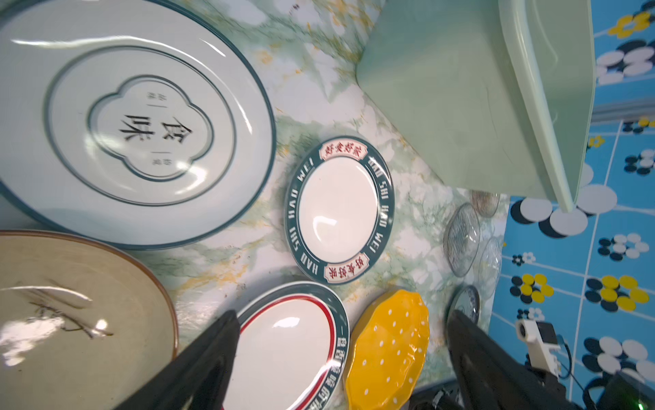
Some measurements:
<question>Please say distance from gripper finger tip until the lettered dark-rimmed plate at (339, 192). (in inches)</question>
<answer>8.9</answer>
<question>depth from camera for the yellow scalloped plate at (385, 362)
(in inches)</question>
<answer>15.1</answer>
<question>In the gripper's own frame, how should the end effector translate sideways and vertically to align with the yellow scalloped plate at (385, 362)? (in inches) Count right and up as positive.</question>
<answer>(3.1, -12.7)</answer>
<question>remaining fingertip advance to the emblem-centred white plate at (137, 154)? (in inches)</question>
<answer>4.5</answer>
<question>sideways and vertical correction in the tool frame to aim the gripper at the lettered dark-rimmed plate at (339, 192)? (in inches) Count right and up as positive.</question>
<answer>(0.1, -2.1)</answer>
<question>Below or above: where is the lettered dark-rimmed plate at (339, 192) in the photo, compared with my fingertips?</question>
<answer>above</answer>
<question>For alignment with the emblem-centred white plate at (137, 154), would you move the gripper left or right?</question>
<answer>left</answer>
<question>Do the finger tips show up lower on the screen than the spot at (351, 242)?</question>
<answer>yes</answer>
